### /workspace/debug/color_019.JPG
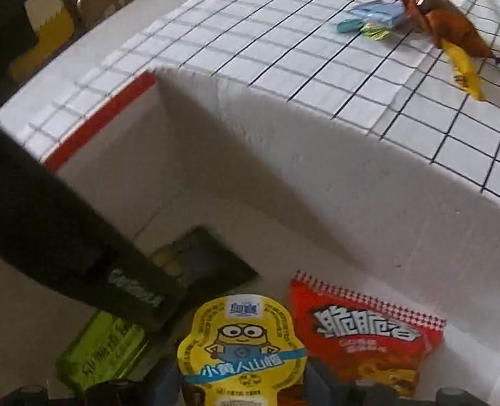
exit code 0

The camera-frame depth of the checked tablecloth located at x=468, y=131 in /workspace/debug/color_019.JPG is 12.7 inches.
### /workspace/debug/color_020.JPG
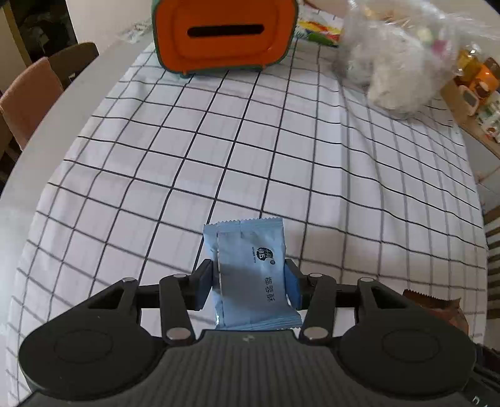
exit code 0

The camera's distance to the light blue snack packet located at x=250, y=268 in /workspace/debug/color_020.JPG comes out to 5.3 inches.
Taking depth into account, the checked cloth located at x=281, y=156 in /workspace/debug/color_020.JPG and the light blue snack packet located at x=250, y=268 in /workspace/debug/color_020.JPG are 6.5 inches apart.
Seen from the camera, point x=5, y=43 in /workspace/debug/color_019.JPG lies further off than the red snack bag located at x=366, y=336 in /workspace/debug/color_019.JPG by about 50.6 inches.
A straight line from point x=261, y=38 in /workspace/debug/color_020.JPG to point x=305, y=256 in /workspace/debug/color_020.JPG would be 11.2 inches long.
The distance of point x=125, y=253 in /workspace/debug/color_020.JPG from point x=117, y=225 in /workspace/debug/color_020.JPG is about 1.2 inches.
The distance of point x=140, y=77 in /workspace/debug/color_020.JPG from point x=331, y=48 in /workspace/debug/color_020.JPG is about 14.9 inches.
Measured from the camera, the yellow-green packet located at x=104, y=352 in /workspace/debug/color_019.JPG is 8.9 inches away.
